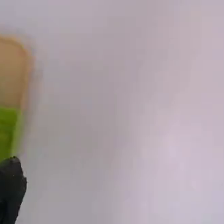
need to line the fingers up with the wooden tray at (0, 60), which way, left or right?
left
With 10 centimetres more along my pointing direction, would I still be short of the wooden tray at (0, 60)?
yes
